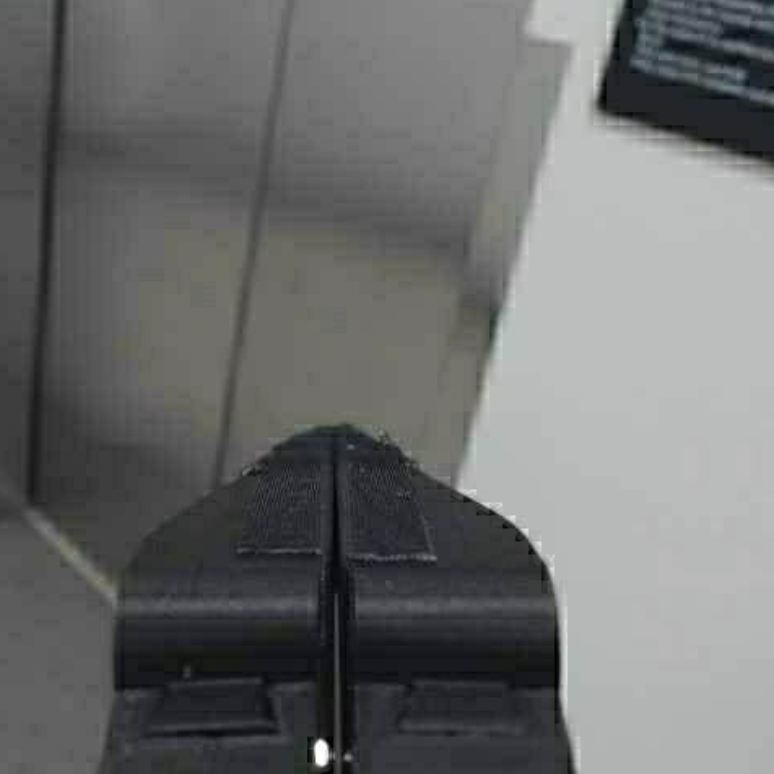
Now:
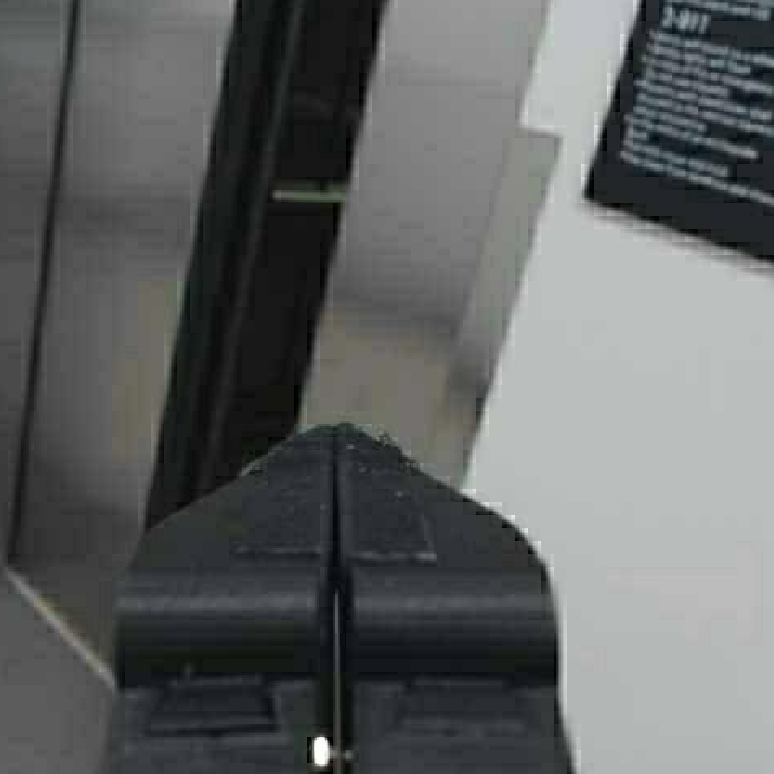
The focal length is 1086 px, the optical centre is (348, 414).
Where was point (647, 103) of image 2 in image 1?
[661, 5]
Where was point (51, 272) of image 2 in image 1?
[54, 208]
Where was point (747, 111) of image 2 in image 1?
[765, 9]
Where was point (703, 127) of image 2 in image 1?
[719, 29]
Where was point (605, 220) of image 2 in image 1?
[618, 129]
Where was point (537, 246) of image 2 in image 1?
[548, 162]
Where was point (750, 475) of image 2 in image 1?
[772, 392]
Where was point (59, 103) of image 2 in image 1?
[53, 33]
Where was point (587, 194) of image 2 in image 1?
[600, 103]
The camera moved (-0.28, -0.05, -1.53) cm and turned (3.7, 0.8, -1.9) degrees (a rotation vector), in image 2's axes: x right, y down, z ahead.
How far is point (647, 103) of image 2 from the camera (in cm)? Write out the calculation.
Match in image 1: (661, 5)
Lens distortion: small
Corrected for the turn = (661, 5) rotated by (-3.7, -0.8, 1.9) degrees = (650, 95)
Parallax in y = 95 - 103 = -8 px, too small to triangulate
Depth: about 71.5 cm
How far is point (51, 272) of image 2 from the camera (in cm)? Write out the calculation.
Match in image 1: (54, 208)
Lens distortion: small
Corrected for the turn = (54, 208) rotated by (-3.7, -0.8, 1.9) degrees = (47, 269)
Parallax in x = 47 - 51 = -4 px, too small to triangulate
Depth: about 172.4 cm
